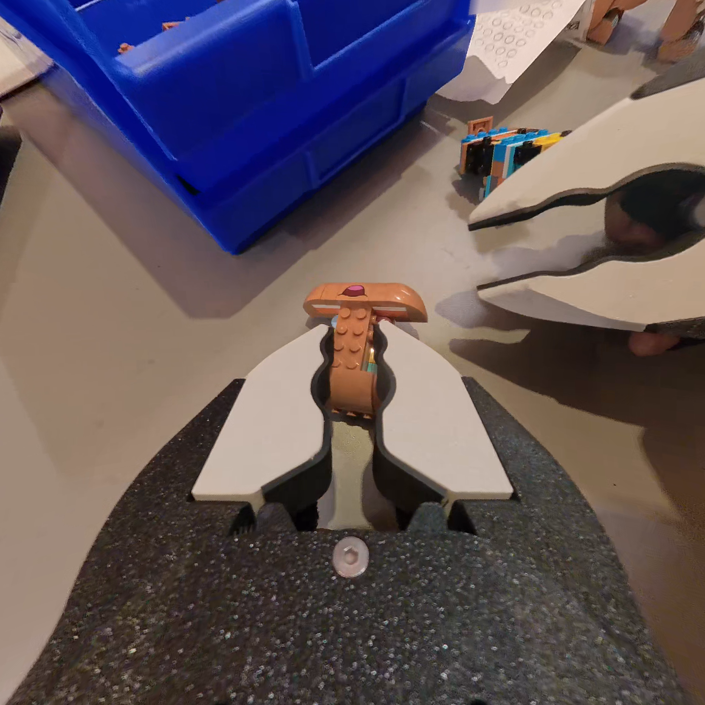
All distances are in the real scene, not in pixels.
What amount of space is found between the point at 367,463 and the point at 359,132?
0.179 m

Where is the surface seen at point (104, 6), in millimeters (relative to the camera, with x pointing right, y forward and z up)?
(-193, 234, 269)

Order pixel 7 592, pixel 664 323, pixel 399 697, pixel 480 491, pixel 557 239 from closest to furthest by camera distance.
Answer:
1. pixel 399 697
2. pixel 480 491
3. pixel 664 323
4. pixel 7 592
5. pixel 557 239

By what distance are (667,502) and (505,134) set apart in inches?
8.43

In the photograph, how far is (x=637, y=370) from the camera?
0.157 meters

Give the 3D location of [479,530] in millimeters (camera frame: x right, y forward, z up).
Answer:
(24, 57, -33)

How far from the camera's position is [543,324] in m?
0.167

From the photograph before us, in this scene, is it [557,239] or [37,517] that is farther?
[557,239]

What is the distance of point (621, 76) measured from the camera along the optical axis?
235 millimetres

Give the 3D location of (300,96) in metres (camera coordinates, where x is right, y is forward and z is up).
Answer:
(-0.023, 0.132, 0.112)

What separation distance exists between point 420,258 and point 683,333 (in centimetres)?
12.0

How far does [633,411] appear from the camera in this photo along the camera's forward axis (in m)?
0.150

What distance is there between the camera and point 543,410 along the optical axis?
152 millimetres

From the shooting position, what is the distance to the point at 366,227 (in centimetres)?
19.4

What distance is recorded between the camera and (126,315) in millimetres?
178

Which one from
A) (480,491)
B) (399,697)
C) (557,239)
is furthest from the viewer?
(557,239)

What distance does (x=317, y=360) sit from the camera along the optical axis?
10.2 cm

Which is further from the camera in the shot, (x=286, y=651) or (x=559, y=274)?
(x=559, y=274)

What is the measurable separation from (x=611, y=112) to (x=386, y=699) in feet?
0.505

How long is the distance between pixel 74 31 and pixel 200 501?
0.384ft

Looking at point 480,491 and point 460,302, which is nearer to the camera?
point 480,491

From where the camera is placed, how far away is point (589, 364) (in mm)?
159
